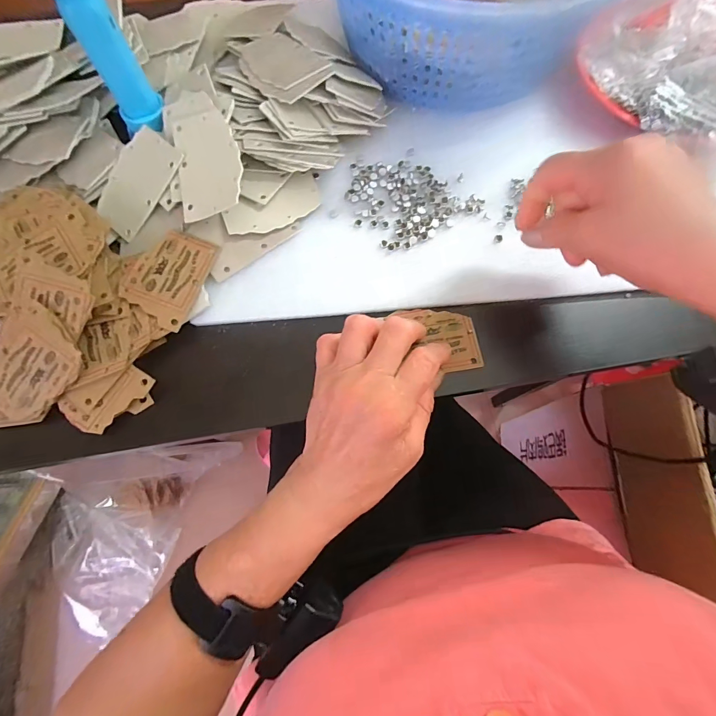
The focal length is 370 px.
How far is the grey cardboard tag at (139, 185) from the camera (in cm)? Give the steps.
Edges: (165, 139), (109, 226)
Physical span ≈ 8.6 cm
Span in the image = √((165 - 109)² + (226 - 139)²) = 103 px
Distance from the camera = focal length × physical span / span in the image = 370 × 8.6 / 103 = 30.9 cm
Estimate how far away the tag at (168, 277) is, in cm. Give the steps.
Edges: (206, 241), (165, 333)
Physical span ≈ 7.9 cm
Span in the image = √((206 - 165)² + (333 - 241)²) = 101 px
Distance from the camera = focal length × physical span / span in the image = 370 × 7.9 / 101 = 28.9 cm
